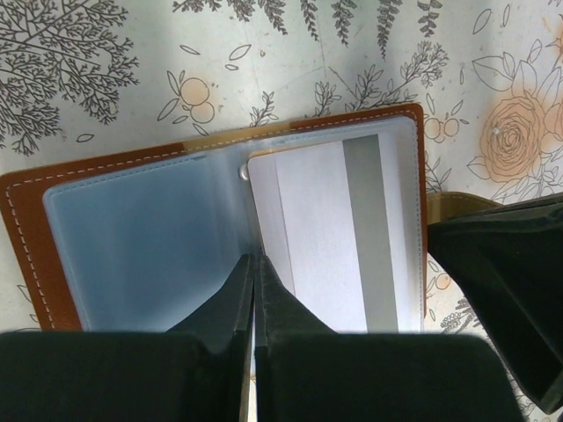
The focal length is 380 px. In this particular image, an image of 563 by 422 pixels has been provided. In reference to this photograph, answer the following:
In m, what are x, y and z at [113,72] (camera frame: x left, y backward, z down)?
(0.056, -0.124, -0.046)

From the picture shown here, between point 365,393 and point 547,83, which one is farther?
point 547,83

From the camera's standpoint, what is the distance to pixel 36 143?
0.395 ft

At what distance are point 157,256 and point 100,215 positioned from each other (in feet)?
0.081

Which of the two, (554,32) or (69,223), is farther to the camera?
(554,32)

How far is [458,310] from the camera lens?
20.2 centimetres

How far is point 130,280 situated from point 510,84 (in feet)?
0.616

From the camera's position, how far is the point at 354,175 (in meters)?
0.161

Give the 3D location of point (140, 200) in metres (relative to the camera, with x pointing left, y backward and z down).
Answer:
(0.050, -0.130, -0.004)

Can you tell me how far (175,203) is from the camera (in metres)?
0.136

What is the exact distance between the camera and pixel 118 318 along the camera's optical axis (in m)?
0.137

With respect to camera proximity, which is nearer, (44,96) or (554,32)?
(44,96)

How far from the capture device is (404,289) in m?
0.185

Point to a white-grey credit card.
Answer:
(325,236)

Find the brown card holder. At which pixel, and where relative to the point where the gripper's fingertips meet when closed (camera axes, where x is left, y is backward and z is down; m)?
(20,230), offset (0.077, 0.029, -0.014)

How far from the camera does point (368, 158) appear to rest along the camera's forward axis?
162mm

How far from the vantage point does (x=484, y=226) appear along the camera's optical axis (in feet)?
0.449

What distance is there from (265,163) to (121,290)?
0.071 metres

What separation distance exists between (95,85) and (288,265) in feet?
0.324
